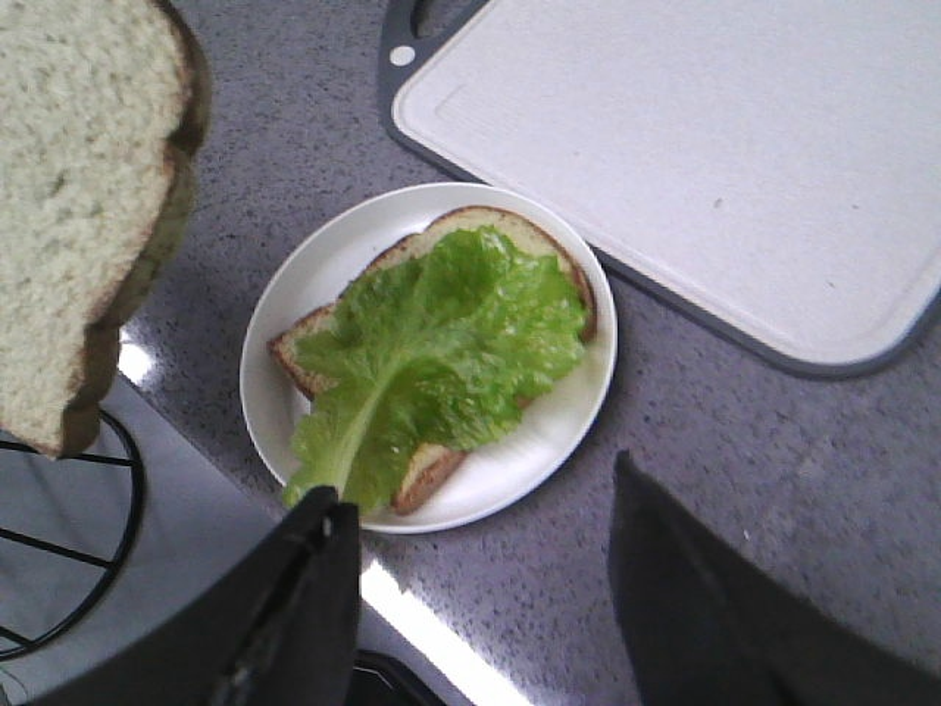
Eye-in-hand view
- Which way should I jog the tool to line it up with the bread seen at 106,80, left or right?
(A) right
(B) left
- B
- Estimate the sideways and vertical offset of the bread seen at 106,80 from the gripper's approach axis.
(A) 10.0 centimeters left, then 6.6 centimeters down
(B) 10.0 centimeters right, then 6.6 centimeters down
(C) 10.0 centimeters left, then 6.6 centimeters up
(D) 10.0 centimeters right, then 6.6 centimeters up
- C
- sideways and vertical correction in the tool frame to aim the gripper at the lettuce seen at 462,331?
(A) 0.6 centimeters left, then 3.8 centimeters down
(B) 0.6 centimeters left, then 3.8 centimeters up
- A
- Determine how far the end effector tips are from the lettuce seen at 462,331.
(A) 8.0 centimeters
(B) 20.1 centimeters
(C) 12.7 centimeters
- B
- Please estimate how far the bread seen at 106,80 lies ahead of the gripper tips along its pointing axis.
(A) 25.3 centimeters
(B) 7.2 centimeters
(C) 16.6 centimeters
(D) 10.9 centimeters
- D
